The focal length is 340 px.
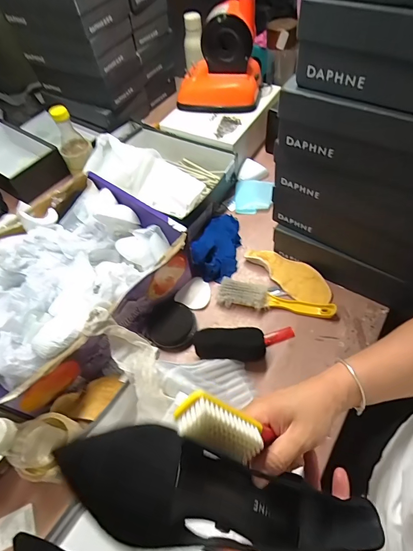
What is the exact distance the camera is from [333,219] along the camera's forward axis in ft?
1.877

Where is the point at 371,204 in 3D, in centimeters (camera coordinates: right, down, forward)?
(24.9, -10.6, 49.8)

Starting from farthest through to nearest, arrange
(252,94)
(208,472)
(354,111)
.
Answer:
1. (252,94)
2. (354,111)
3. (208,472)

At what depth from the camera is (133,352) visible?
0.562 metres

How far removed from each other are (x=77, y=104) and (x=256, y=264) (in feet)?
2.327

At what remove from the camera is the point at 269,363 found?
611 mm

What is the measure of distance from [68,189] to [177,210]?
244 millimetres

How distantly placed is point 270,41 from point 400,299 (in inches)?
28.93

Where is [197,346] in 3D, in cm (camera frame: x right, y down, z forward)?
(-1.6, 12.7, 60.2)

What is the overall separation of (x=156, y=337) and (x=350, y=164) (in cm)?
43.4

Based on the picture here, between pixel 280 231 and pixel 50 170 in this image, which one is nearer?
pixel 280 231

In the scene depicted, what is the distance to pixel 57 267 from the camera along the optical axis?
630 millimetres

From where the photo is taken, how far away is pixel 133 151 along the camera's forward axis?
82.3 centimetres

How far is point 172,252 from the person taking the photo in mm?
605

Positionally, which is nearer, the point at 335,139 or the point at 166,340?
the point at 335,139

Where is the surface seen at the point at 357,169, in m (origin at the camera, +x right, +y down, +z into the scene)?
(0.212, -0.147, 0.463)

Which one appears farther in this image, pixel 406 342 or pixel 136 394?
pixel 136 394

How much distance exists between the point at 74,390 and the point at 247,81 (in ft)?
2.581

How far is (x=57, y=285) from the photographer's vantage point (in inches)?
24.23

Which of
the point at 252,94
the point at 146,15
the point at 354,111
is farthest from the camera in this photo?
the point at 146,15

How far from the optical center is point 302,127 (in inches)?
18.08

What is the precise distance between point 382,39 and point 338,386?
0.368m

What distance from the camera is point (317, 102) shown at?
42.7 cm
